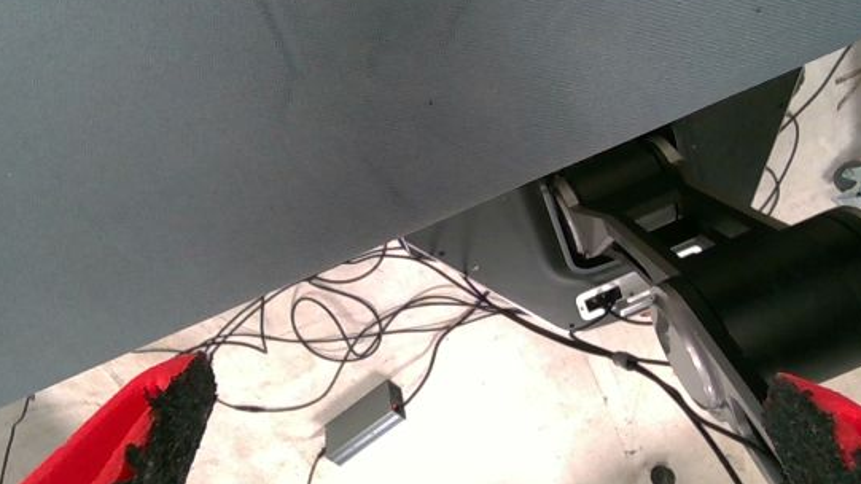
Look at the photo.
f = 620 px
what depth is the small grey box seen at <379, 408> at
Options: 2.91 metres | 1.43 metres
=> 1.43 metres
Is the small grey box seen at <379, 408>'s width bigger than 0.05 metres?
Options: Yes | No
=> Yes
